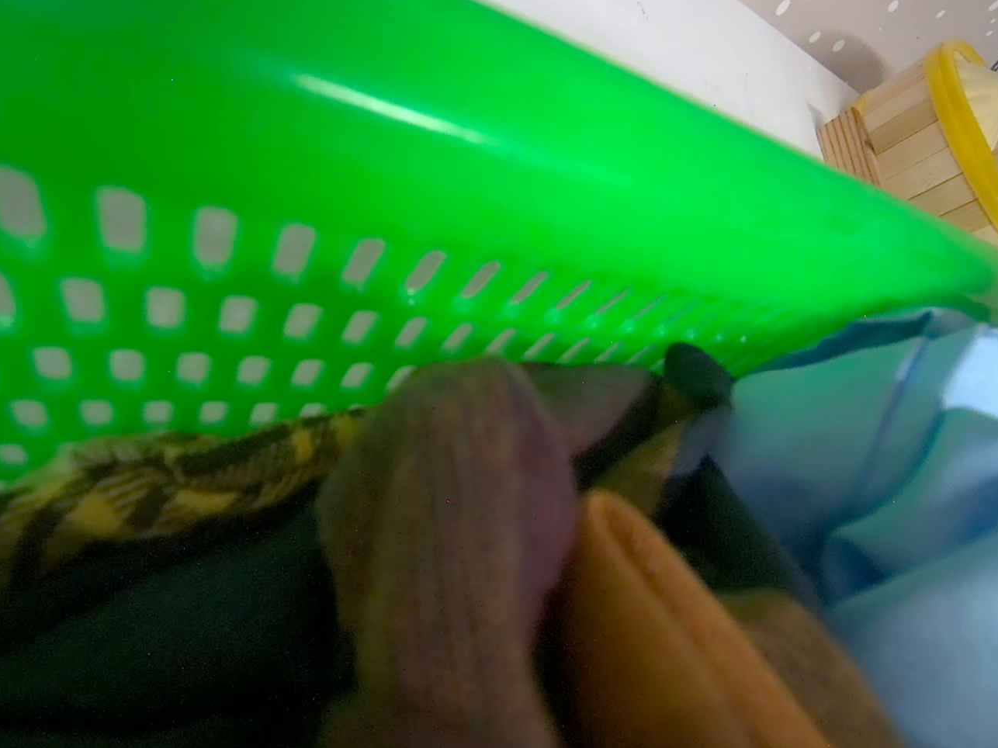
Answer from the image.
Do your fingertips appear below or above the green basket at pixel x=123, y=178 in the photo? below
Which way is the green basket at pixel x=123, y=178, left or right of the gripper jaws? left
